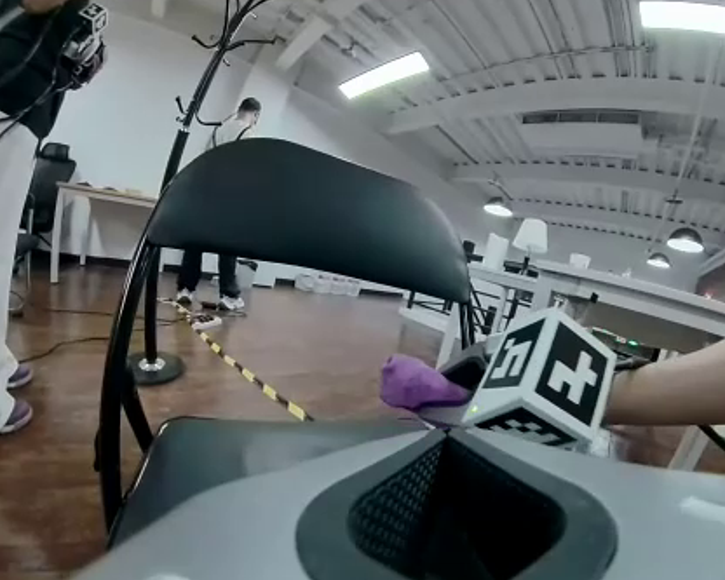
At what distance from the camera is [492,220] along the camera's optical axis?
5037mm

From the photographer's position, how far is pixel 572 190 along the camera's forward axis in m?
3.519

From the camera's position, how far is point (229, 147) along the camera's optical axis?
0.334 m

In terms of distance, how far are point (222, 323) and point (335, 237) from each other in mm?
1758

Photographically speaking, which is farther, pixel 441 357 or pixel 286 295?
pixel 286 295

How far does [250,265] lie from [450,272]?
301.2cm

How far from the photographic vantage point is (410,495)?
0.076 m

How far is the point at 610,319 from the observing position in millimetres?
585

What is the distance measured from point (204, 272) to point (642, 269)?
679.3 centimetres

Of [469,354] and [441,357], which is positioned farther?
[441,357]

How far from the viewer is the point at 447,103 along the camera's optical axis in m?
2.885

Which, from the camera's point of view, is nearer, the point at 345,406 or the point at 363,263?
the point at 363,263

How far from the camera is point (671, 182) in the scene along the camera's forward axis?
6.138ft

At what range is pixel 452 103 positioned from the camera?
9.245 ft

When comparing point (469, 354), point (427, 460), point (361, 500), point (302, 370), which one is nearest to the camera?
point (361, 500)

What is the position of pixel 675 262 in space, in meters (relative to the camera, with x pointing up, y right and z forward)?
(0.631, 5.443, 2.567)

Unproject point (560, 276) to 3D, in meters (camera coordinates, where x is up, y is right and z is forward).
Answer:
(0.046, 0.535, 0.586)

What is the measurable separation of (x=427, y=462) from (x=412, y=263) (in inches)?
12.31

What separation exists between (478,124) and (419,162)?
1272mm

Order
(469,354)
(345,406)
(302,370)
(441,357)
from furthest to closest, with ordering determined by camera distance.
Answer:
(441,357), (302,370), (345,406), (469,354)

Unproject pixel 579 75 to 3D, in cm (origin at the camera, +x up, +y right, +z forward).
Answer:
(223.1, 194.2, 160.5)

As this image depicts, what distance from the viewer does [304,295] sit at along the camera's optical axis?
3.355m

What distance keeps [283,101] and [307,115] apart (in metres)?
0.393
